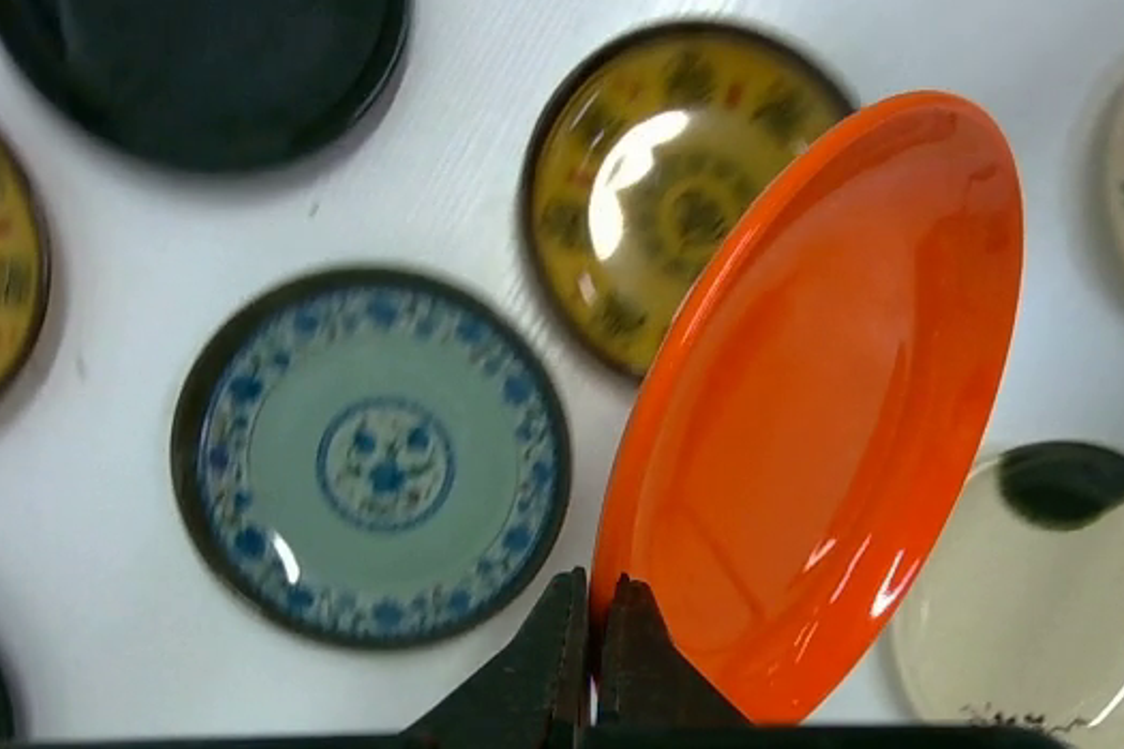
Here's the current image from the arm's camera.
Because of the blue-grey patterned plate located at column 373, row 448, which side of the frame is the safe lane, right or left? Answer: right
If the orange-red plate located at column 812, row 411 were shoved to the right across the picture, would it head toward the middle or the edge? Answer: the edge
